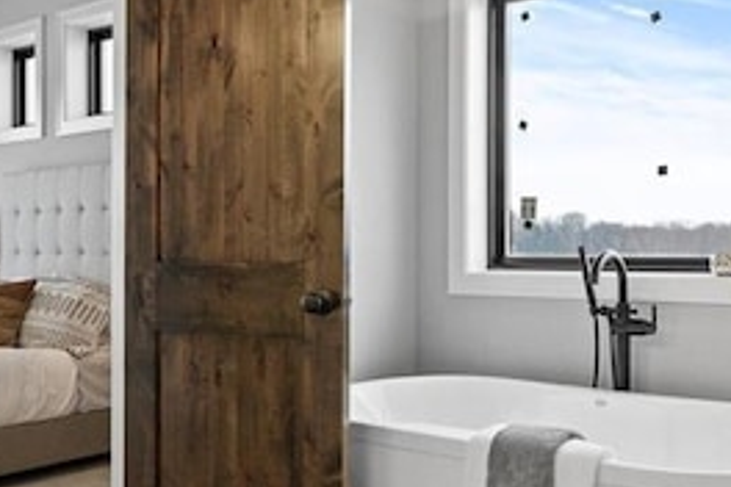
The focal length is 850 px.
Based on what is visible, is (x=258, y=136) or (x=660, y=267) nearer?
(x=258, y=136)

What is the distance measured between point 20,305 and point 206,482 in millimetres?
2647

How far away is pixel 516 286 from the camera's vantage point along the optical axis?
10.6ft

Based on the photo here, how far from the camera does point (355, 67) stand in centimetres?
329

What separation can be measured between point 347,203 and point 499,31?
1586mm

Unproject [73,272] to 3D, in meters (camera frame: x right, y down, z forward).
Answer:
(-1.61, 0.17, 5.38)

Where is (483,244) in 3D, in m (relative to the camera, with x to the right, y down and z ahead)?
(0.50, 0.01, 3.51)

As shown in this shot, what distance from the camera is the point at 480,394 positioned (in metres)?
3.05

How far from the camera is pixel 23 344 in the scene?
15.7 ft

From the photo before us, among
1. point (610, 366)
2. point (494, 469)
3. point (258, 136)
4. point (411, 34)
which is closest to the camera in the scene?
point (494, 469)

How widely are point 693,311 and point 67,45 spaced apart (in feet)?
13.9

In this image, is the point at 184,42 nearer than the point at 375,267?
Yes

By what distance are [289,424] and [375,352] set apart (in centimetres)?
104

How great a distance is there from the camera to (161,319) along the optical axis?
2.66 meters

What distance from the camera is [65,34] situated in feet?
18.3

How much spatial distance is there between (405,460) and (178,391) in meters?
0.72

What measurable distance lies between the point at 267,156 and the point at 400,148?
1139mm

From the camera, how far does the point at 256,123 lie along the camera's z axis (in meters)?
2.50

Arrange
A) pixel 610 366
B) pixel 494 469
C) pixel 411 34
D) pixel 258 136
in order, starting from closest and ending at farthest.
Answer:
pixel 494 469 → pixel 258 136 → pixel 610 366 → pixel 411 34

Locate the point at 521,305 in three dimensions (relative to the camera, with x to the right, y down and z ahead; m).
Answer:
(0.61, 0.24, 3.23)

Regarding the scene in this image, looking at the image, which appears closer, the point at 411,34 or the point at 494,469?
the point at 494,469

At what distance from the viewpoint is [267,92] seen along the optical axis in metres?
2.48

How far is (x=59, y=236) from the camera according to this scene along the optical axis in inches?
217
